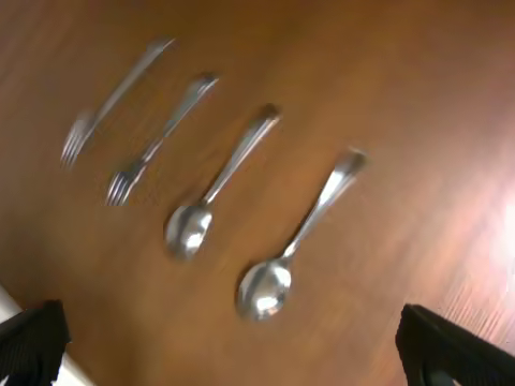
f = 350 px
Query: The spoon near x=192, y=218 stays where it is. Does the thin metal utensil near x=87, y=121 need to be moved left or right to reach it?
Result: right
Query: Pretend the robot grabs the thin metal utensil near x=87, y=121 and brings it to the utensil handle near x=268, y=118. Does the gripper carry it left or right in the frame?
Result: right
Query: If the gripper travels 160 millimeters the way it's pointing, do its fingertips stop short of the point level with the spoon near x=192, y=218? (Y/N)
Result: Y.
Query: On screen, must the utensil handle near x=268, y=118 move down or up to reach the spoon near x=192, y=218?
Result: down
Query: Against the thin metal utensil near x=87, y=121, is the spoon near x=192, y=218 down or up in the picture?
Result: down
